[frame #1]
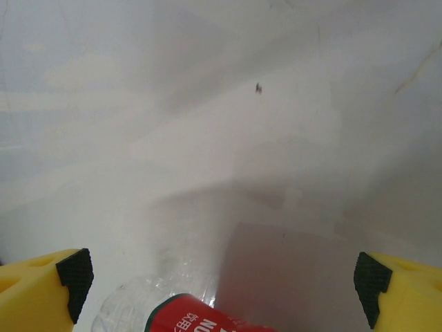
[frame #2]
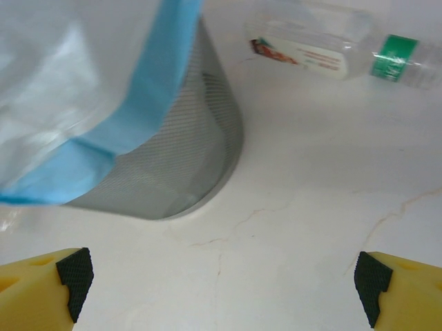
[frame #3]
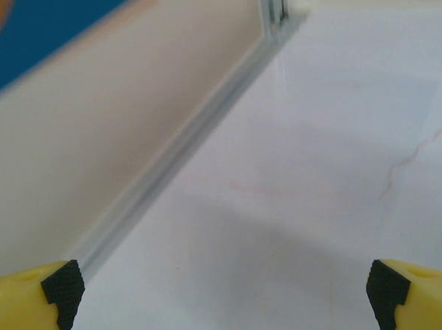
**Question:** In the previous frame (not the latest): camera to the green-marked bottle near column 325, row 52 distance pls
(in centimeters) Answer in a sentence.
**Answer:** The green-marked bottle near column 325, row 52 is at a depth of 27.7 cm.

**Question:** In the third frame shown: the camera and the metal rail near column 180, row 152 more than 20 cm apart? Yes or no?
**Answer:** yes

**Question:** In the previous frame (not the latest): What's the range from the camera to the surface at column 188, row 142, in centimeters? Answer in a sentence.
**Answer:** The camera sees the surface at column 188, row 142 at a depth of 22.4 cm.

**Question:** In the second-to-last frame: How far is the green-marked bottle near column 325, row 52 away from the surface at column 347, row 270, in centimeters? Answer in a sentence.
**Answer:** The segment joining the green-marked bottle near column 325, row 52 and the surface at column 347, row 270 has a length of 21.5 cm.

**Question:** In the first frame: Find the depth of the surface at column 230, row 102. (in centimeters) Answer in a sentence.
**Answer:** The camera sees the surface at column 230, row 102 at a depth of 12.2 cm.

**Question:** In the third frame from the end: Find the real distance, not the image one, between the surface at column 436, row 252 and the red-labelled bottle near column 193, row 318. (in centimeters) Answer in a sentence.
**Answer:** Measured in 3D, the distance from the surface at column 436, row 252 to the red-labelled bottle near column 193, row 318 is 9.3 cm.

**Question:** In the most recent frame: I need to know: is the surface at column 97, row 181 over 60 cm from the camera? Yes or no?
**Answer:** no

